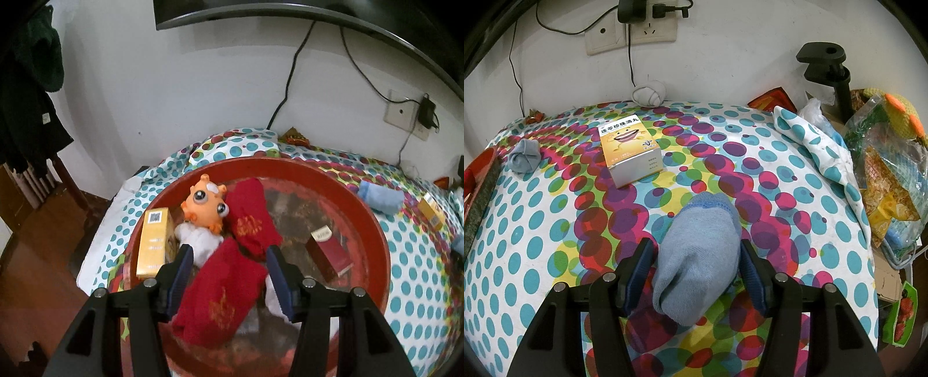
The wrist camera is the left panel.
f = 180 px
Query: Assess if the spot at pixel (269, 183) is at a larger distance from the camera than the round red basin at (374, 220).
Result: yes
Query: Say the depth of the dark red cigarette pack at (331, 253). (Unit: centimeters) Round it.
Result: 17 cm
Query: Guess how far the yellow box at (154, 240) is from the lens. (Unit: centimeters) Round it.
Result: 17 cm
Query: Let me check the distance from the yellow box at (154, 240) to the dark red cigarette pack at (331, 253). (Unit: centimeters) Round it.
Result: 20 cm
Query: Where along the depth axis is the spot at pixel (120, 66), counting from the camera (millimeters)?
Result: 371 mm
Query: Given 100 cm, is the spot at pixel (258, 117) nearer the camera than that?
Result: yes
